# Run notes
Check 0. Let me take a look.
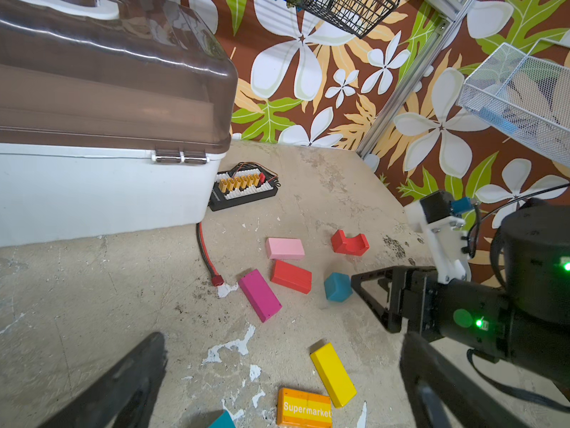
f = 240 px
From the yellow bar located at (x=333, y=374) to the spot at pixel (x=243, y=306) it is 134 mm.
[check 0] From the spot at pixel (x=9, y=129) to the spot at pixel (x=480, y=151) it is 792 mm.
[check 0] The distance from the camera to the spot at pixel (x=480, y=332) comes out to 212 mm.
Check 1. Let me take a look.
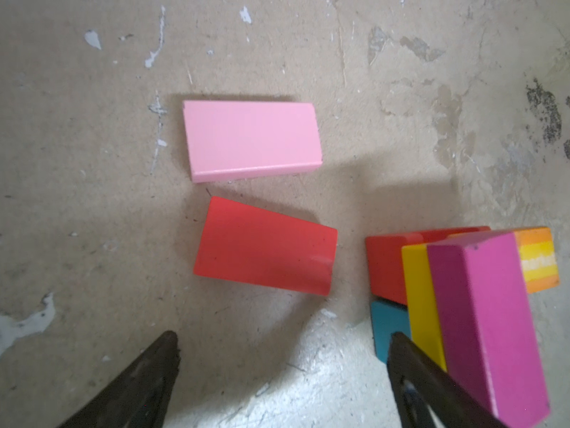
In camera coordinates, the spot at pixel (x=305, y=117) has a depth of 114 mm.
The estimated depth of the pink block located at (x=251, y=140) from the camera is 105 mm.
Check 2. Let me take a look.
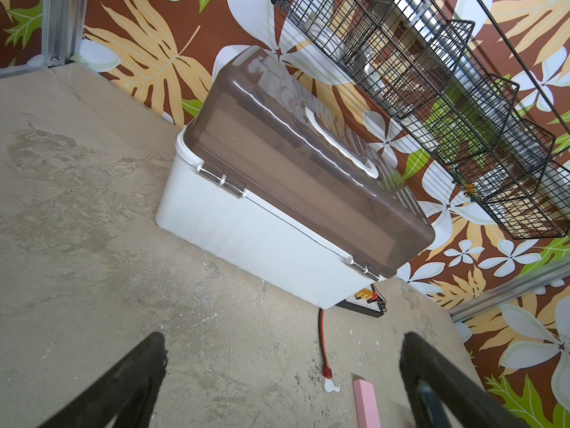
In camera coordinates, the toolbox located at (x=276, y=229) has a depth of 298 mm.
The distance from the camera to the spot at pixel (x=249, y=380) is 283 mm.
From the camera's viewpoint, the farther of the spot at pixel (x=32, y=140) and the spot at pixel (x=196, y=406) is the spot at pixel (x=32, y=140).
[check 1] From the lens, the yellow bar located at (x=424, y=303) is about 97 mm away.
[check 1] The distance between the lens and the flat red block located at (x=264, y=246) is 102 mm.
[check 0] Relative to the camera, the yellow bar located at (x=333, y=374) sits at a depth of 292 mm.
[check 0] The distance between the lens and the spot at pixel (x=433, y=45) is 626 mm.
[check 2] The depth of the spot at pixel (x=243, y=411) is 261 mm.
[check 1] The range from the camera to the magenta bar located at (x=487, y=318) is 79 mm.
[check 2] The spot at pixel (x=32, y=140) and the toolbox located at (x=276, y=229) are 318 mm apart.
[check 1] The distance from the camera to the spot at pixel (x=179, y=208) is 105 mm.
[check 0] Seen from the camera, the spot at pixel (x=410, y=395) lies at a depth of 88 mm.
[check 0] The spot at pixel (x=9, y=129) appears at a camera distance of 174 mm.
